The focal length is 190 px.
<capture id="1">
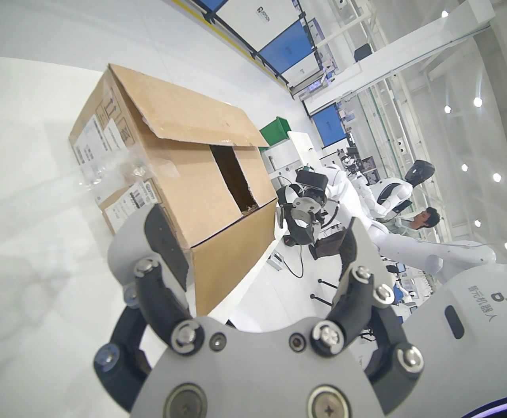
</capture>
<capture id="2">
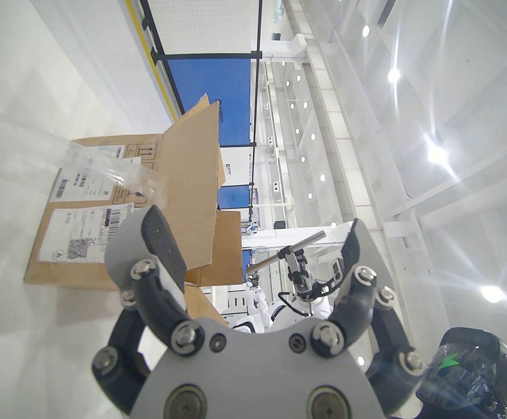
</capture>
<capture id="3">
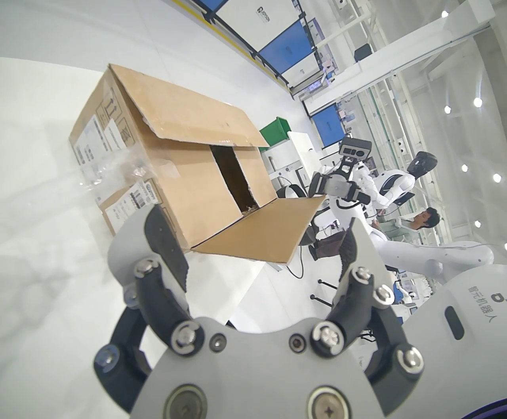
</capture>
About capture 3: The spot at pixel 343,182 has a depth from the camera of 44 centimetres.
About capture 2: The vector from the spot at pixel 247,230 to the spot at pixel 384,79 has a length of 538 centimetres.
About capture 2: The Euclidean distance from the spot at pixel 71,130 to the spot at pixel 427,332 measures 590 centimetres.
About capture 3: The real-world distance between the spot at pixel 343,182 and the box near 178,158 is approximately 36 centimetres.
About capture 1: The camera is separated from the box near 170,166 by 23 centimetres.
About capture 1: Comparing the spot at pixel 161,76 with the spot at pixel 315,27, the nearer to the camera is the spot at pixel 161,76.
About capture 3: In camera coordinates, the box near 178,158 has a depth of 25 centimetres.
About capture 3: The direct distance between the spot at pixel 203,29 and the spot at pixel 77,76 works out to 273 centimetres.
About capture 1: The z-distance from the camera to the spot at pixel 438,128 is 436 centimetres.
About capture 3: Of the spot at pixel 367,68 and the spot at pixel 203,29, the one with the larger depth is the spot at pixel 367,68.
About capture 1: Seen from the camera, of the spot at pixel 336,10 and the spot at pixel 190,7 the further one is the spot at pixel 336,10.
